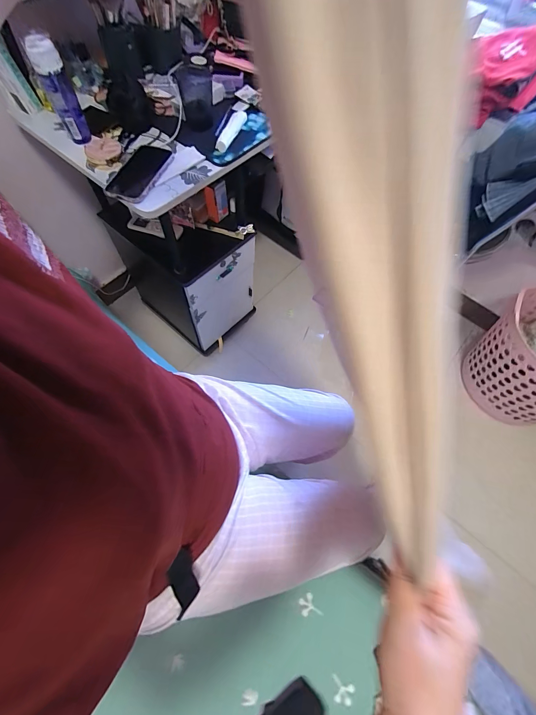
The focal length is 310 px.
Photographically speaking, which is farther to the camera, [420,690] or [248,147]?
[248,147]

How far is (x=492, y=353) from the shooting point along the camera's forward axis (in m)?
1.080

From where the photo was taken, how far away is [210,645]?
0.511 metres

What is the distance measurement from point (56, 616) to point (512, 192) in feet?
3.380

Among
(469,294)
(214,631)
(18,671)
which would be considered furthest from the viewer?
(469,294)

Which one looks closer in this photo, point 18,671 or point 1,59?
point 18,671

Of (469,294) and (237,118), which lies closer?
(237,118)

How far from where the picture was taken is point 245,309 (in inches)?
49.43

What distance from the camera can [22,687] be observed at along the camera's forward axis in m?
0.144

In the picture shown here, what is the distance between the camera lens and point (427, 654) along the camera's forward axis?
0.641 feet

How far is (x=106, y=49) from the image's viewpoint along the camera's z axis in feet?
2.351

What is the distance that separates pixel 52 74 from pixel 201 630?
1010mm

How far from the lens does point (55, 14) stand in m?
0.658

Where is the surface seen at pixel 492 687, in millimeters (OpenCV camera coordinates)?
(354, 519, 489)

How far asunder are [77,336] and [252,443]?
42.1 cm

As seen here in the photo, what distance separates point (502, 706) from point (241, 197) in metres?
1.581

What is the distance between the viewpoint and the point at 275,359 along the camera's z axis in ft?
4.394

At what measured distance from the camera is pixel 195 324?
3.416 ft

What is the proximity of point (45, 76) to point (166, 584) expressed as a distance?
85.2 centimetres

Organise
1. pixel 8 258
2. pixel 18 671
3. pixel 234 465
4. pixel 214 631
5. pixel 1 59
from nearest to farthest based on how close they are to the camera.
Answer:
pixel 18 671 < pixel 8 258 < pixel 234 465 < pixel 214 631 < pixel 1 59

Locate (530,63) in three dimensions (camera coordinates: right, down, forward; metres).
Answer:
(0.709, -0.793, 0.840)

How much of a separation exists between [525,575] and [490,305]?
0.958 m

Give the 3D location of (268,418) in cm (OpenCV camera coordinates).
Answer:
(0.1, 11.7, 59.7)
